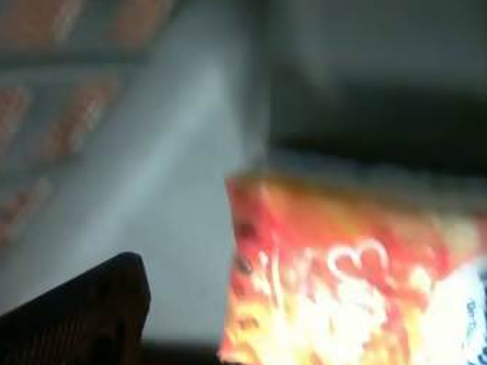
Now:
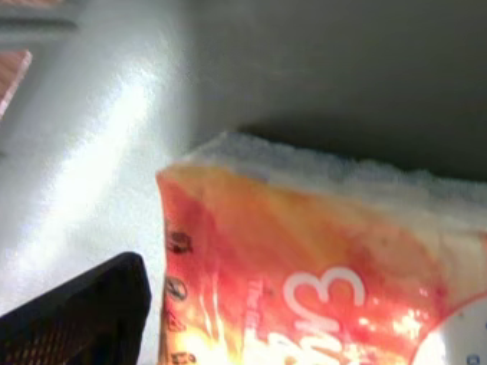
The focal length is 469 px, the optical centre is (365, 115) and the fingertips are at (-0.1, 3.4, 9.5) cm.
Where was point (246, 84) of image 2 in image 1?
[291, 108]
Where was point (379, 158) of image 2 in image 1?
[392, 161]
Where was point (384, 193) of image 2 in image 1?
[397, 186]
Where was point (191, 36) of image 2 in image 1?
[253, 66]
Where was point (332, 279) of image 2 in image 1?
[363, 249]
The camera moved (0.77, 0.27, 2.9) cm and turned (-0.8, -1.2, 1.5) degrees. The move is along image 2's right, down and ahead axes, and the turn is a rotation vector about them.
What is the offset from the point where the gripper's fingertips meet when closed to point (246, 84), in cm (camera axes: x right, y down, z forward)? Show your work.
Match in image 1: (291, 108)
Lens distortion: small
Without the rotation = (291, 108) rotated by (0.8, 1.2, -1.5) degrees = (301, 103)
Shift in x = 301 - 246 = 55 px
Pixels from centre = 301 - 365 = -64 px
Depth = (focal length × move right - pixels from centre × move ahead) / shift = (469 × 0.77 - (-64) × 2.9) / 55 = (361.13 - (-185.6)) / 55 = 546.73 / 55 = 9.9 cm
Right of the camera = (x - centre x) × depth / focal length = (246 - 365) × 9.9 / 469 = -2.5 cm
Down from the camera = (y - centre y) × depth / focal length = (84 - 115) × 9.9 / 469 = -0.7 cm
Offset = (right, down, depth) - fingertips = (-2.5, -0.7, 9.9) - (-0.1, 3.4, 9.5) = (-2.4, -4.1, 0.4) cm
Would the fingertips close on that exact spot? no
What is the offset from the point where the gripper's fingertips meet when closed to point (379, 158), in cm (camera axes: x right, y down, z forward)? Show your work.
Match in image 1: (392, 161)
Lens distortion: small
Without the rotation = (392, 161) rotated by (0.8, 1.2, -1.5) degrees = (403, 154)
Shift in x = 403 - 379 = 24 px
Pixels from centre = 403 - 365 = 38 px
Depth = (focal length × move right - pixels from centre × move ahead) / shift = (469 × 0.77 - 38 × 2.9) / 24 = (361.13 - 110.2) / 24 = 250.93 / 24 = 10.5 cm
Right of the camera = (x - centre x) × depth / focal length = (379 - 365) × 10.5 / 469 = 0.3 cm
Down from the camera = (y - centre y) × depth / focal length = (158 - 115) × 10.5 / 469 = 1.0 cm
Offset = (right, down, depth) - fingertips = (0.3, 1.0, 10.5) - (-0.1, 3.4, 9.5) = (0.4, -2.4, 1.0) cm
Would the fingertips close on that exact spot? no
